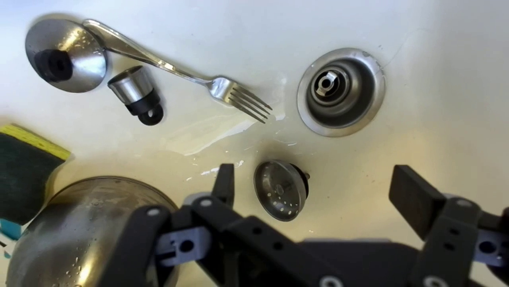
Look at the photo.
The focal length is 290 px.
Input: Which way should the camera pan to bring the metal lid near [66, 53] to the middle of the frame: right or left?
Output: left
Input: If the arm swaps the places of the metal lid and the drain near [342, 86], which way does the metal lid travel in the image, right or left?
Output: right
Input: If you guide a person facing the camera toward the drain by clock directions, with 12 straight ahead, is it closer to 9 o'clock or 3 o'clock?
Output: 9 o'clock
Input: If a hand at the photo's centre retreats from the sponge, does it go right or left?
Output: right
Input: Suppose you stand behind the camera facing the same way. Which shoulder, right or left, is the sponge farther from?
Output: right
